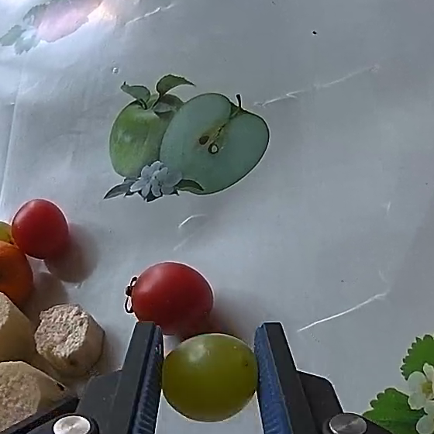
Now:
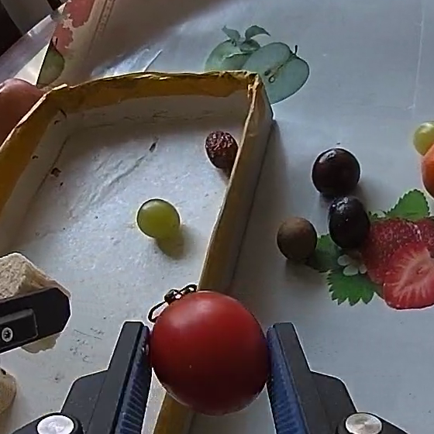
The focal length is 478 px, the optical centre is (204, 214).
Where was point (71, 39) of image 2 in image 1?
out of view
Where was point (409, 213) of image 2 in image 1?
out of view
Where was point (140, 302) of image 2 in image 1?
out of view
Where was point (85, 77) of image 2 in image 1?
out of view
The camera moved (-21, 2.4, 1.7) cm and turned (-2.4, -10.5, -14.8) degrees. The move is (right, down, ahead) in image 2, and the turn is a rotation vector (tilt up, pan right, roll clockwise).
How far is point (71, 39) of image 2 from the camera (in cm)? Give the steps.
Match in image 1: out of view, so can't triangulate
Estimated depth: about 45.2 cm
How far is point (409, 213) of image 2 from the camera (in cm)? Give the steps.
Match in image 1: out of view, so can't triangulate
Estimated depth: about 25.0 cm
